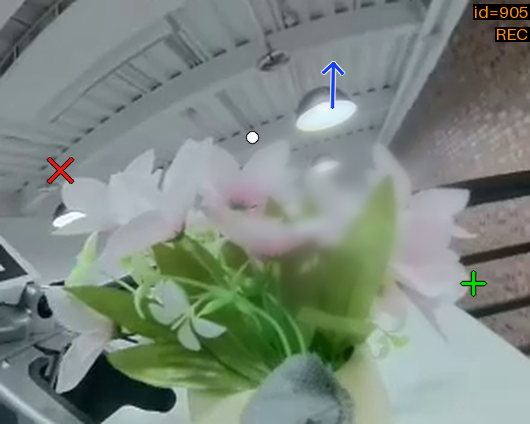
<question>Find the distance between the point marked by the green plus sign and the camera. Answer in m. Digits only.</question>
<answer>2.62</answer>
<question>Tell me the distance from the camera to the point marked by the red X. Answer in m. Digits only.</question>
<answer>3.32</answer>
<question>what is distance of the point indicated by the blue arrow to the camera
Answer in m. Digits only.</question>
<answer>3.56</answer>
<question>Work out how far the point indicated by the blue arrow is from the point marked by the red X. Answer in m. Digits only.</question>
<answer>3.81</answer>
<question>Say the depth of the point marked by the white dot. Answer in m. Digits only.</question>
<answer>4.84</answer>
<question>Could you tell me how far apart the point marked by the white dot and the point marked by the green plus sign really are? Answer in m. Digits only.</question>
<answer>3.92</answer>
